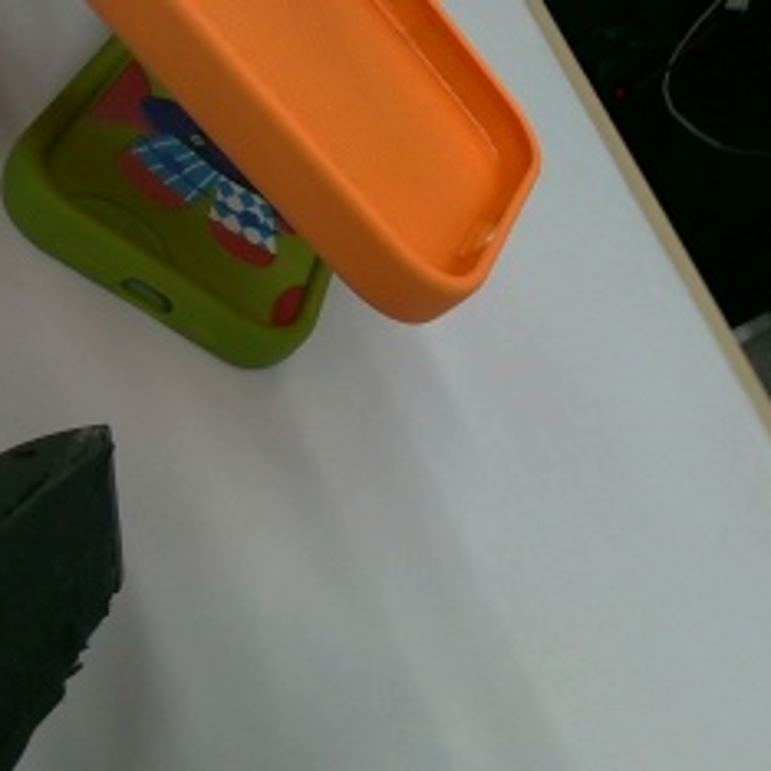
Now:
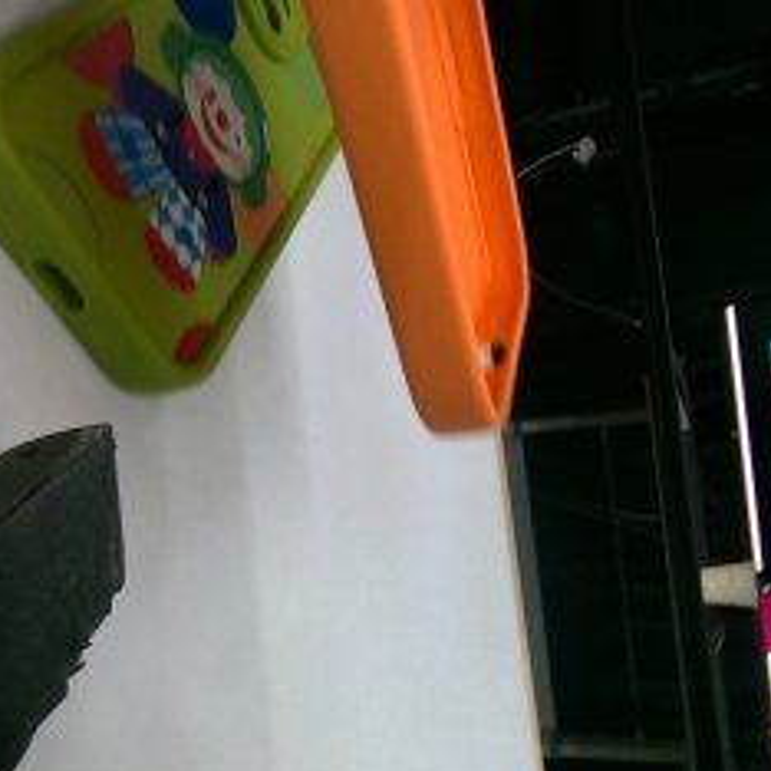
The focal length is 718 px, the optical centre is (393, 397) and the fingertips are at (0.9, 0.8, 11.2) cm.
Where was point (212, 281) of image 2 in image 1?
[291, 248]
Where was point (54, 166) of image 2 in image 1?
[106, 200]
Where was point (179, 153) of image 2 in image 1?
[222, 152]
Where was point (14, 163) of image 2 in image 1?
[68, 208]
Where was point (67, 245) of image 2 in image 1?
[138, 260]
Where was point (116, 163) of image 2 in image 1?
[162, 179]
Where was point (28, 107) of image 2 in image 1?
[68, 161]
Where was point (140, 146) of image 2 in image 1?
[180, 159]
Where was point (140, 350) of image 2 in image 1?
[238, 328]
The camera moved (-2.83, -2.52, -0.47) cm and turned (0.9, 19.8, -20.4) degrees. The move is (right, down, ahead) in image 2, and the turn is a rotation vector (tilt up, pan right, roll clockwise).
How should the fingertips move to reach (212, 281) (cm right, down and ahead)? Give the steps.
Same point in image 1: (291, 248)
Lens distortion: small
Corrected for the turn = (291, 248) rotated by (-0.9, -19.8, 20.4) degrees = (86, 169)
Shift in x = 86 - 212 = -126 px
Pixels from centre = 86 - 393 = -307 px
Depth = (focal length · move right - pixels from centre · move ahead) / shift = (718 · (-2.83) - (-307) · (-0.47)) / (-126) = (-2031.94 - 144.29) / (-126) = -2176.23 / (-126) = 17.3 cm
Right of the camera = (x - centre x) · depth / focal length = (212 - 393) · 17.3 / 718 = -4.4 cm
Down from the camera = (y - centre y) · depth / focal length = (281 - 397) · 17.3 / 718 = -2.8 cm
Offset = (right, down, depth) - fingertips = (-4.4, -2.8, 17.3) - (0.9, 0.8, 11.2) = (-5.3, -3.6, 6.1) cm
If I closed now, would that point be between the fingertips? no
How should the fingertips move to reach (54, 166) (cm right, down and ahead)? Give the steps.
Same point in image 1: (106, 200)
Lens distortion: small
Corrected for the turn = (106, 200) rotated by (-0.9, -19.8, 20.4) degrees = (-119, 17)
Shift in x = -119 - 54 = -173 px
Pixels from centre = -119 - 393 = -512 px
Depth = (focal length · move right - pixels from centre · move ahead) / shift = (718 · (-2.83) - (-512) · (-0.47)) / (-173) = (-2031.94 - 240.64) / (-173) = -2272.58 / (-173) = 13.1 cm
Right of the camera = (x - centre x) · depth / focal length = (54 - 393) · 13.1 / 718 = -6.2 cm
Down from the camera = (y - centre y) · depth / focal length = (166 - 397) · 13.1 / 718 = -4.2 cm
Offset = (right, down, depth) - fingertips = (-6.2, -4.2, 13.1) - (0.9, 0.8, 11.2) = (-7.1, -5.0, 1.9) cm
If I closed now, would that point be between the fingertips? no
